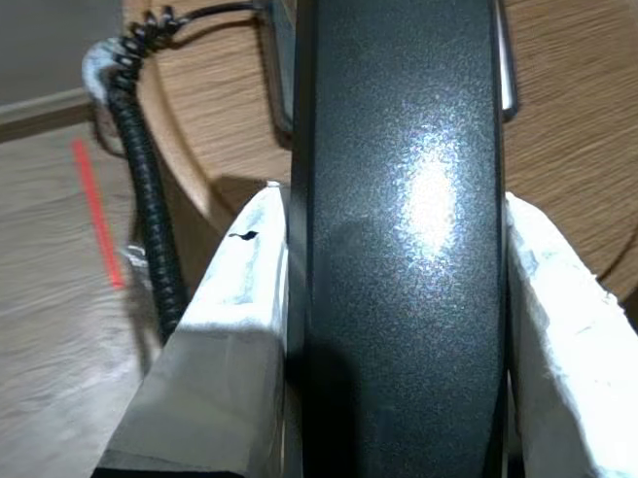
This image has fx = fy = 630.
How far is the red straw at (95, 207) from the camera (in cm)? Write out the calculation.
True span ≈ 23.9 cm
Edge pixels: (77, 139), (118, 289)
Span in pixels = √((118 - 77)² + (289 - 139)²) = 156 px
Depth = focal length · true span / span in pixels = 630 · 23.9 / 156 = 96.5 cm
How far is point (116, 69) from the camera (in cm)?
34.8
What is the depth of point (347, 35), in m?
0.105
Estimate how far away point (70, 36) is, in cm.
73.8
